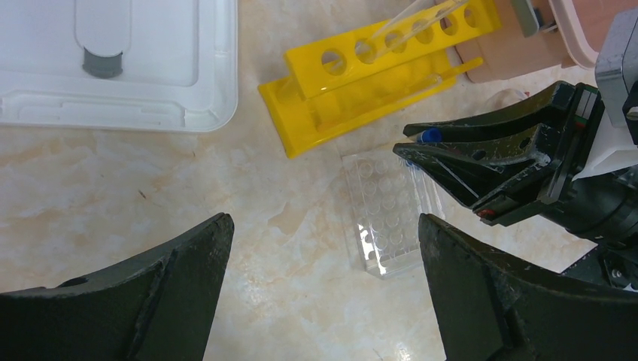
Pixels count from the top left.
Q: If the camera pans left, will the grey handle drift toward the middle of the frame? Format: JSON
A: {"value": "yes"}
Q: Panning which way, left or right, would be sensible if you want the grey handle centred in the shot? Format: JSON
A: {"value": "left"}
